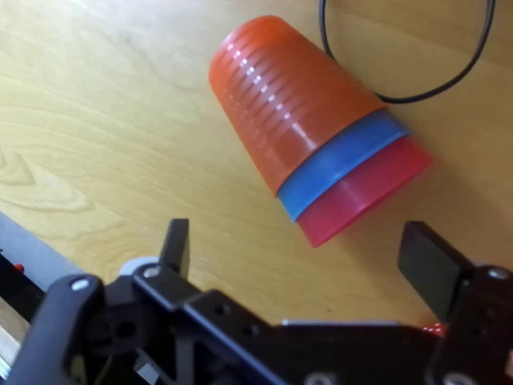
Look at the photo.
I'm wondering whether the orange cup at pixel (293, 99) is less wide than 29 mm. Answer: No.
